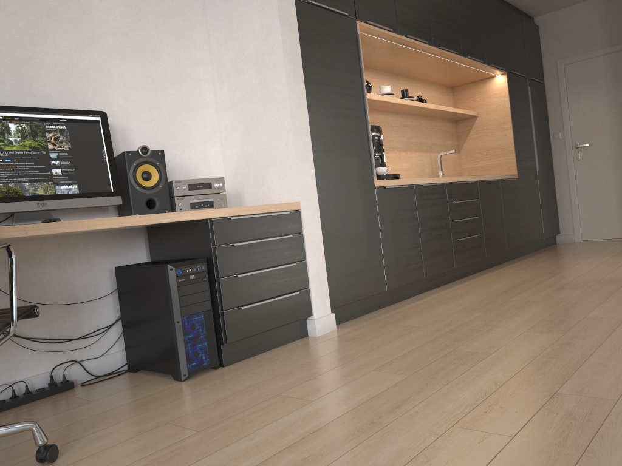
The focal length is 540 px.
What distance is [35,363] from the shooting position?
2.43m

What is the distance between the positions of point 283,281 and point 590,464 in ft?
5.81

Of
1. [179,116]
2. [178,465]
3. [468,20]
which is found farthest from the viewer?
[468,20]

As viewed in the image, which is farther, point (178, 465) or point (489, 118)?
point (489, 118)

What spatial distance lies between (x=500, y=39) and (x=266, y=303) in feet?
13.5

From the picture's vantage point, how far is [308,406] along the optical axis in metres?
1.89

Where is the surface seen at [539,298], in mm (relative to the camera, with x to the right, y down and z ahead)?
(1401, 401, 3308)

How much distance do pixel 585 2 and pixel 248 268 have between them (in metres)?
5.52

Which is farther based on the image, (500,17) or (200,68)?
(500,17)

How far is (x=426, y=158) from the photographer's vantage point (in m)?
5.30

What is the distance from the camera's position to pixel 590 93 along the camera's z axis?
20.0 feet

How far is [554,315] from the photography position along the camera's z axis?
280 centimetres

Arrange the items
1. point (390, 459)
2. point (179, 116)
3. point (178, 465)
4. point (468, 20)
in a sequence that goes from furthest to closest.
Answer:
point (468, 20) → point (179, 116) → point (178, 465) → point (390, 459)

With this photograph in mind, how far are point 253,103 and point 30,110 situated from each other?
1.19m

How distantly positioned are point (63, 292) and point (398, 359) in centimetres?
159

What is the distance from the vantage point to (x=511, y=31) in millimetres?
5645

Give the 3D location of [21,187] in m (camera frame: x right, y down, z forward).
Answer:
(-1.23, -0.19, 2.29)

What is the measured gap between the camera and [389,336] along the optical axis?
2778mm

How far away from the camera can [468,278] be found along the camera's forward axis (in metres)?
4.49

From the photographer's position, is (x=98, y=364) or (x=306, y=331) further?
(x=306, y=331)

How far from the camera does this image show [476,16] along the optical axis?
196 inches

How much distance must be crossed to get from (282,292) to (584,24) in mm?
5290

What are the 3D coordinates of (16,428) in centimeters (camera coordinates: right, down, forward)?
(-88, 58, 160)
